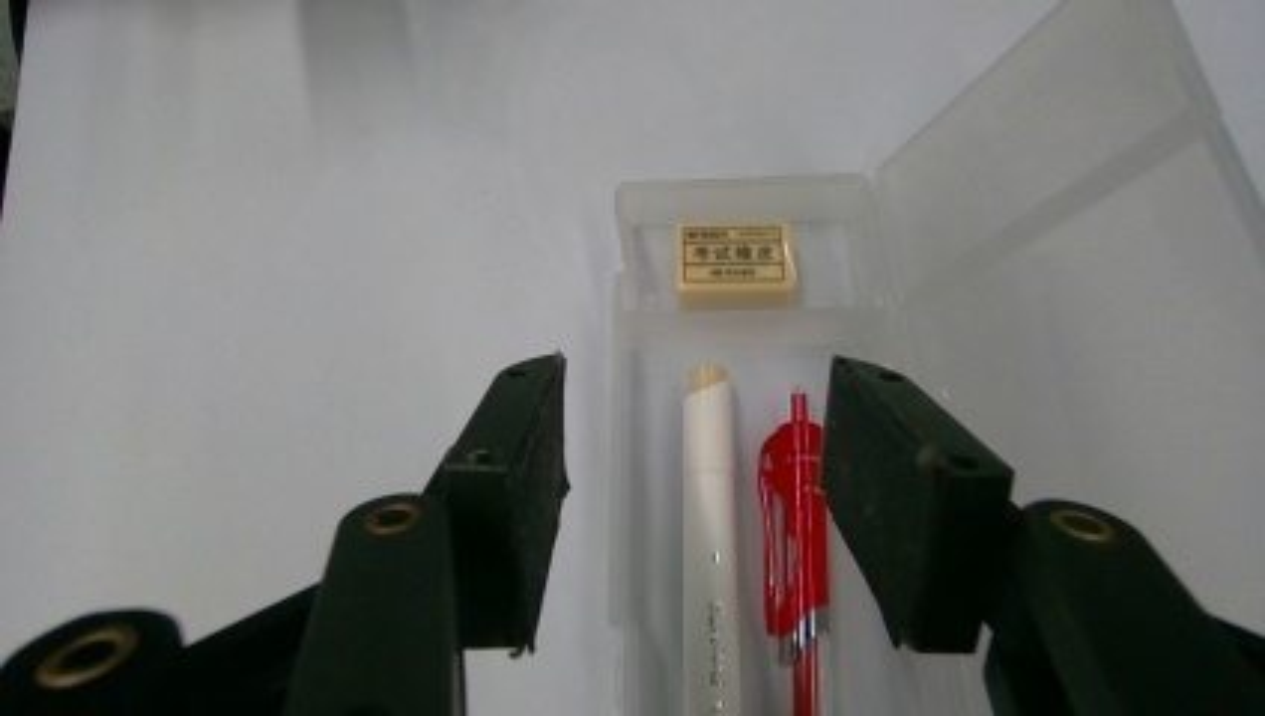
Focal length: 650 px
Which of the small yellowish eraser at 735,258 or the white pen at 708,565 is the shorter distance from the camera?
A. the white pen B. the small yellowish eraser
A
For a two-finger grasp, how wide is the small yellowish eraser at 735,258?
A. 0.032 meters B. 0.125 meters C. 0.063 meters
A
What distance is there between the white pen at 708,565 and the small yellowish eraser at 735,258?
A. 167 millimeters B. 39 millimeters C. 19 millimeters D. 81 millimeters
D
